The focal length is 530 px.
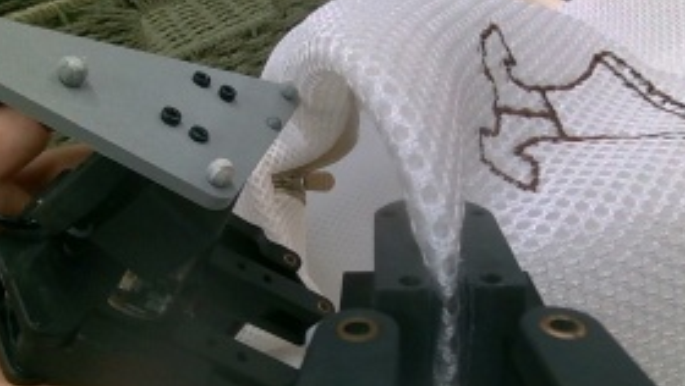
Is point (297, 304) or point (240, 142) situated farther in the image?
point (297, 304)

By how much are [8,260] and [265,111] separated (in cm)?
7.3

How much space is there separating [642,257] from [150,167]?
111 millimetres

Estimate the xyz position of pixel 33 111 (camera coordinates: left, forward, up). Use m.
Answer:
(0.059, 0.107, 0.016)

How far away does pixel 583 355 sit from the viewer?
63 mm

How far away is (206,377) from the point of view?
0.15 meters

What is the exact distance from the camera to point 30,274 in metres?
0.14

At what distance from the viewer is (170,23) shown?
1.031 feet

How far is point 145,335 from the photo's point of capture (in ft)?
0.47

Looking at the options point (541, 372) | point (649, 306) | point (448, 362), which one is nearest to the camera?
point (541, 372)

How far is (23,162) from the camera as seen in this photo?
15.7 centimetres

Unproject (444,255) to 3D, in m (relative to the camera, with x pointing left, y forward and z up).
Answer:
(-0.017, 0.088, -0.011)

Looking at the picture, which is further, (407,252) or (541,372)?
(407,252)

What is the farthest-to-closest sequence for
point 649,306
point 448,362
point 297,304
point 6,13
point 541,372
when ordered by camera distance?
point 6,13 → point 297,304 → point 649,306 → point 448,362 → point 541,372

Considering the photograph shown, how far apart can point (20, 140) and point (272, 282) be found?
8.5cm

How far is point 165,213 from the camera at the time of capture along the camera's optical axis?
0.13 meters

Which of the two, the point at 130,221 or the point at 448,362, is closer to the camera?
the point at 448,362

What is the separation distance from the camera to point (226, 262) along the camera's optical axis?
0.18 meters

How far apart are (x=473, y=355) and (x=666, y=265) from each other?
7.1 cm

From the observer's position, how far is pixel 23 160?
156mm

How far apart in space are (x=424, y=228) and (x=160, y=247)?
7.5cm

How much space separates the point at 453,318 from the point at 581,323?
0.85 inches

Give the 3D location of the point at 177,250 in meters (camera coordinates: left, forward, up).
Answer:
(0.041, 0.138, -0.015)
